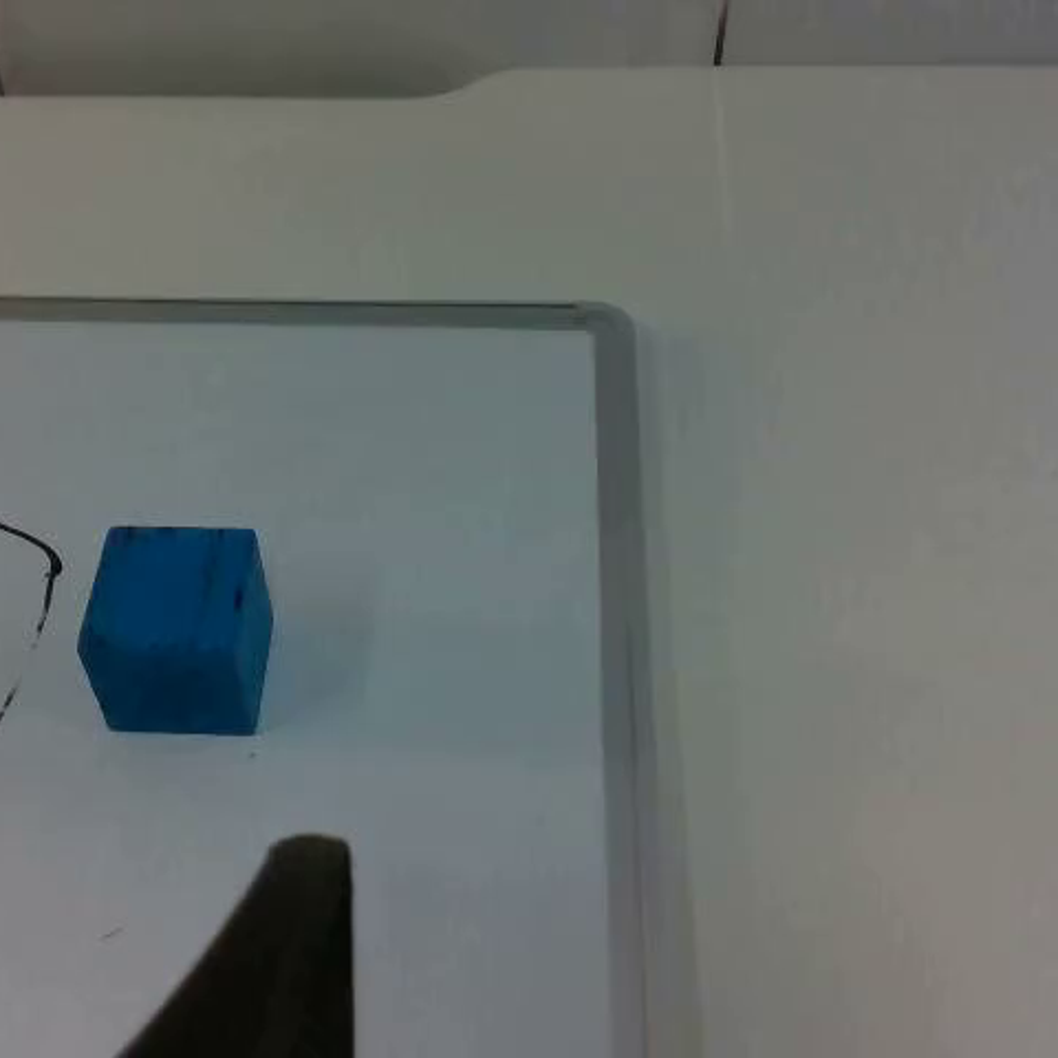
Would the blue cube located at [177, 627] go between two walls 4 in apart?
Yes
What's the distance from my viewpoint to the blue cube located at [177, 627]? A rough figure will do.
It's 41 cm away.
